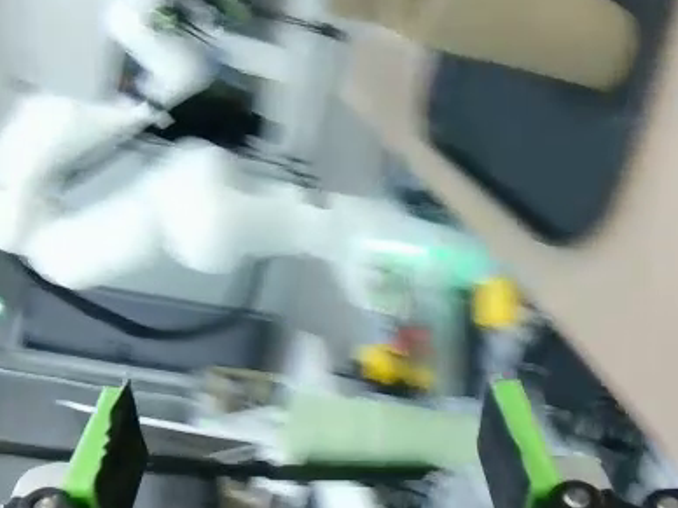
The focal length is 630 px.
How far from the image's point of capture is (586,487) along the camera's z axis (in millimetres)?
103

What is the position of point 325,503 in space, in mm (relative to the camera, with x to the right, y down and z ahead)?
(-20, 449, 1081)

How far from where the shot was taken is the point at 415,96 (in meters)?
0.752

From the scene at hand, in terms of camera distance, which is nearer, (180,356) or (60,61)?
(60,61)

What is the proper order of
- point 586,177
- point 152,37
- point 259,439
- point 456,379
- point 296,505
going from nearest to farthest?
point 586,177, point 456,379, point 152,37, point 259,439, point 296,505

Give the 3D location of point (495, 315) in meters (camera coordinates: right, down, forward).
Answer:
(0.194, 0.076, 0.768)

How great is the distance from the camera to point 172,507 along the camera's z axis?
3.123 m

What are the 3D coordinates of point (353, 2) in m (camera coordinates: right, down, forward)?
(0.015, -0.230, 0.551)

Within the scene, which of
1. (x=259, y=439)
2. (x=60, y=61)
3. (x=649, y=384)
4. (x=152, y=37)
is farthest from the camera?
(x=60, y=61)

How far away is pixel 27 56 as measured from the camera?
4.132m

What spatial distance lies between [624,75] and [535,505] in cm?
38.1

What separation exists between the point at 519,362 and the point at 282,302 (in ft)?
14.806

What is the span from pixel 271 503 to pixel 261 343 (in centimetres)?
386.9

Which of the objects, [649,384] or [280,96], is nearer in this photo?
[649,384]

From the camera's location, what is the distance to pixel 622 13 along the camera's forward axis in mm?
392

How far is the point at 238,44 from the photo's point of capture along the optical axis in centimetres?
444.0

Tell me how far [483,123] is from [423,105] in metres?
0.121

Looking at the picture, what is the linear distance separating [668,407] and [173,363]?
4855 millimetres

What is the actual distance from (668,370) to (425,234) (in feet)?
2.076

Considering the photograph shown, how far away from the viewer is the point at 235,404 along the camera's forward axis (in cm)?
349.9

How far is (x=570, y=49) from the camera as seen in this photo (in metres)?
0.383

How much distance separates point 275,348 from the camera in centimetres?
489.3

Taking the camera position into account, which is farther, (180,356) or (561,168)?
(180,356)
